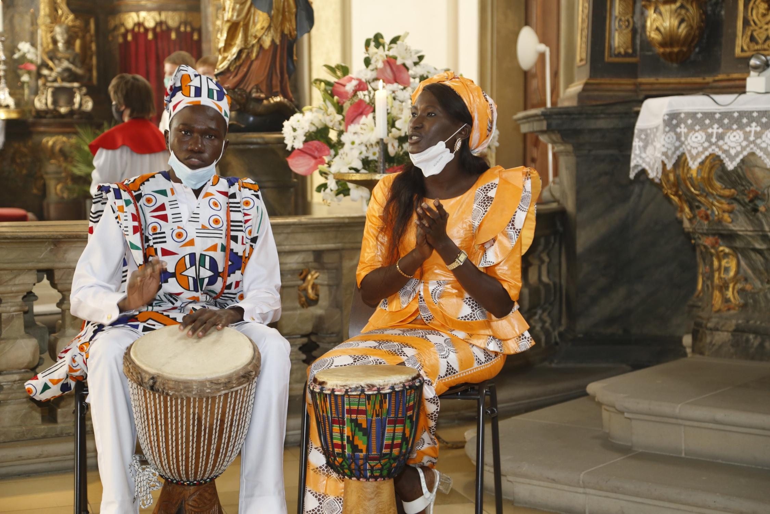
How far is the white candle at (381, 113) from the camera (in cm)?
412.1
